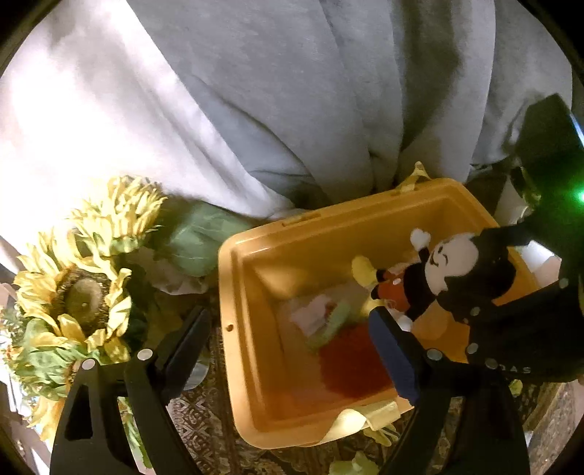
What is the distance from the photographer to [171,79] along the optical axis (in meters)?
0.167

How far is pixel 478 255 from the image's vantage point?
0.369 ft

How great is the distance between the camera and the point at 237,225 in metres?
0.232

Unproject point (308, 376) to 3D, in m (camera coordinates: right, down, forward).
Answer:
(0.023, 0.160, 0.244)

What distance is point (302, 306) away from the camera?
30.8cm

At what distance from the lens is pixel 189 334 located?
84 mm

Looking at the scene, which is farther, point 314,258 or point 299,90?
point 314,258

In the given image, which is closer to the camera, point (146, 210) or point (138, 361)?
point (138, 361)

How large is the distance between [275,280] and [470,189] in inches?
15.60

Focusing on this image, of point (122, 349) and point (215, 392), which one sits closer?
point (122, 349)

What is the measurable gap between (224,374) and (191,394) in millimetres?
67

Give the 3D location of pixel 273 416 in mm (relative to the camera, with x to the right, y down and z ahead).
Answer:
(-13, 134, 141)

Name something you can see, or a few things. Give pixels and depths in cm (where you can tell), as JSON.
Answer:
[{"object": "red fluffy plush", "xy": [350, 362]}, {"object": "patterned cloth", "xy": [204, 413], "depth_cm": 23.8}, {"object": "yellow bin", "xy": [226, 292], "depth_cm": 18.8}, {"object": "mouse plush", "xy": [453, 259], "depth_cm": 12.9}]

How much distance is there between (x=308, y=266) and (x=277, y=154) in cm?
15.1

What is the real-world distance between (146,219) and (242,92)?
13.5 cm

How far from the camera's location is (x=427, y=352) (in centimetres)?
6.8

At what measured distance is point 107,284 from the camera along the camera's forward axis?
12.0 centimetres

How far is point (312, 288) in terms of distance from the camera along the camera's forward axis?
308 mm
